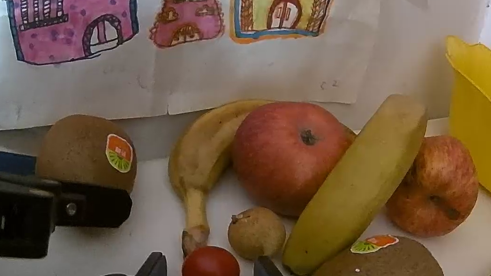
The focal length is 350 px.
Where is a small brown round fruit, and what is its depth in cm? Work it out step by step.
Location: (256, 233)
Endpoints: (227, 239), (285, 227)
Size in pixels = √((285 − 227)² + (239 − 227)²) = 59 px
True size ≈ 2.9 cm
Distance from the camera = focal length × true size ÷ size in pixels = 350 × 2.9 ÷ 59 = 17.2 cm
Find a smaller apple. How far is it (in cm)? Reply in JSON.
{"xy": [435, 187], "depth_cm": 17.3}
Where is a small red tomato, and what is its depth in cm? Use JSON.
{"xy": [211, 273], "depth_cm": 15.1}
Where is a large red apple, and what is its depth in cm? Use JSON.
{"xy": [289, 157], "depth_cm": 18.0}
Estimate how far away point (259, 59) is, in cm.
23.5
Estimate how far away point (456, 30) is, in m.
0.30
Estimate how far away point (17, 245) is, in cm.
8.7
